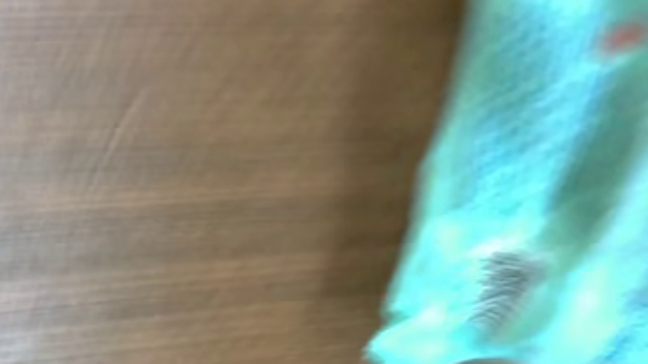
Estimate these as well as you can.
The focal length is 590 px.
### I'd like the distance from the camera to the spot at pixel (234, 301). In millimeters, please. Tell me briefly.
Relative to the camera, the spot at pixel (234, 301) sits at a depth of 137 millimeters.

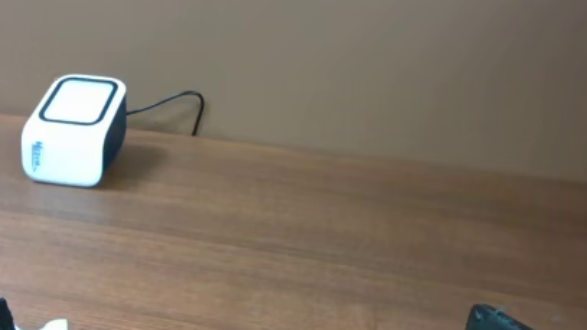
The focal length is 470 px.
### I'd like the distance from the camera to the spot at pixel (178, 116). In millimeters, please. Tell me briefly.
Relative to the camera, the spot at pixel (178, 116) sits at a depth of 629 millimeters.

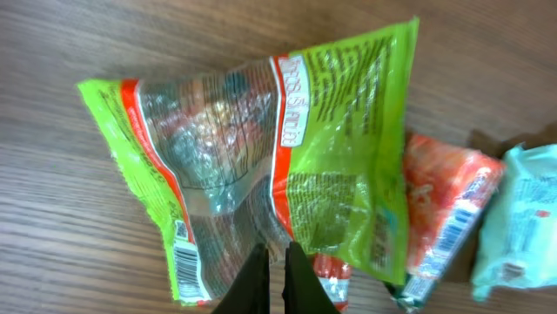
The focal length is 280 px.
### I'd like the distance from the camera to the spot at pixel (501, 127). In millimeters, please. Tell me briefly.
Relative to the camera, the spot at pixel (501, 127) sits at a depth of 201 millimeters.

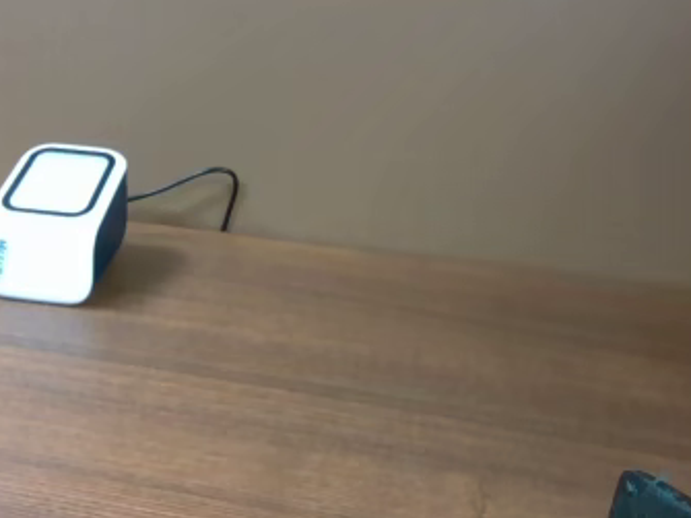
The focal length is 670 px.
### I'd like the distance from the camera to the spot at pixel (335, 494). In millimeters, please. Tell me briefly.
Relative to the camera, the spot at pixel (335, 494) sits at a depth of 350 millimeters.

